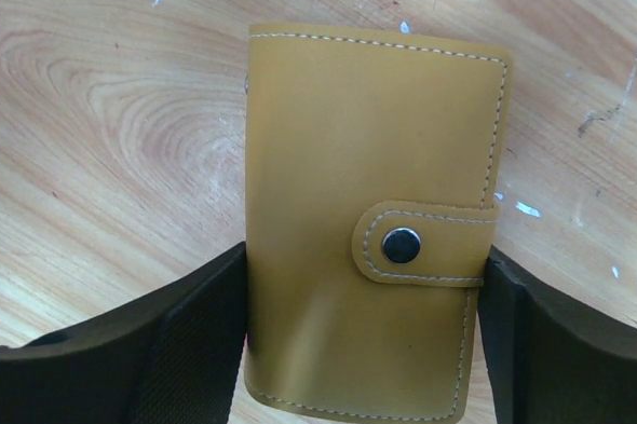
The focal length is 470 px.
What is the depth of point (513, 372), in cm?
10.6
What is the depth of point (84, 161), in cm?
14.9
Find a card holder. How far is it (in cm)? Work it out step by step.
Position in the image: (378, 104)
Edge pixels: (348, 421), (383, 31)
Apparent size = sqrt((383 - 348)**2 + (421 - 31)**2) = 392 px
Actual size ~ 10.6 cm
Depth = focal length * actual size / apparent size = 470 * 10.6 / 392 = 12.7 cm
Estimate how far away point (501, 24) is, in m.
0.142
